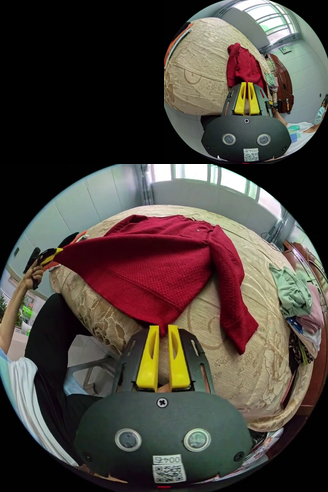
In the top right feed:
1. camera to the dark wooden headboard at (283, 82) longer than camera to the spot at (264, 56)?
No.
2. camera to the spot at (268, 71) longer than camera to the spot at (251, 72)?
Yes.
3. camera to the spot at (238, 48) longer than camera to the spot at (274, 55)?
No.
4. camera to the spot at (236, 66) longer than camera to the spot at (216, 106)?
Yes.
